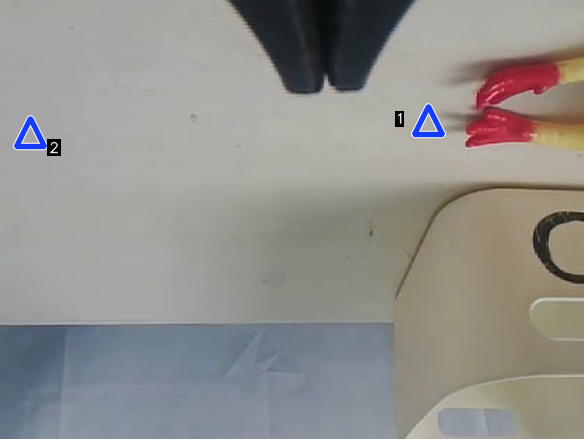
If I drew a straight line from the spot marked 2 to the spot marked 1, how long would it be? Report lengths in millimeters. roughly 244 mm
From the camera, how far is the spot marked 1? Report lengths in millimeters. roughly 426 mm
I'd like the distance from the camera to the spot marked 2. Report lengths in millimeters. roughly 436 mm
